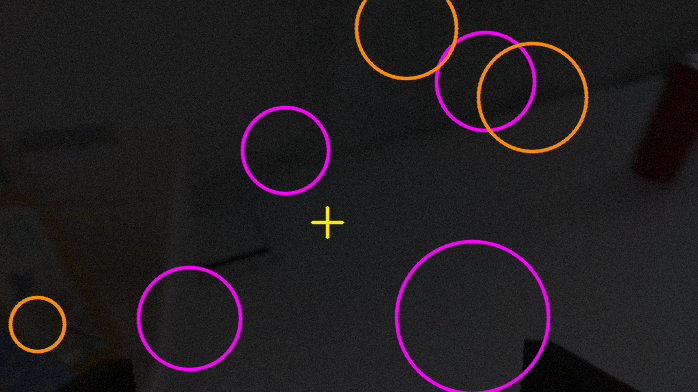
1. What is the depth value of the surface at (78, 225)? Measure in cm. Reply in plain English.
That's 42.8 cm.
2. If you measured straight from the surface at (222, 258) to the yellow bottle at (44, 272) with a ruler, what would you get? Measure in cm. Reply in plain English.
They're about 15.8 cm apart.
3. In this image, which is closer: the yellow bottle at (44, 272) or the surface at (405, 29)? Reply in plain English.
Should be the yellow bottle at (44, 272).
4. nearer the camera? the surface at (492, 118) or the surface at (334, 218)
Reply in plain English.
Looks like the surface at (334, 218).
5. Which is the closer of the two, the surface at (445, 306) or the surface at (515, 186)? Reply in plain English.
The surface at (445, 306) is nearer.
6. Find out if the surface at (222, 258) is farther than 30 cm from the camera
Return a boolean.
True
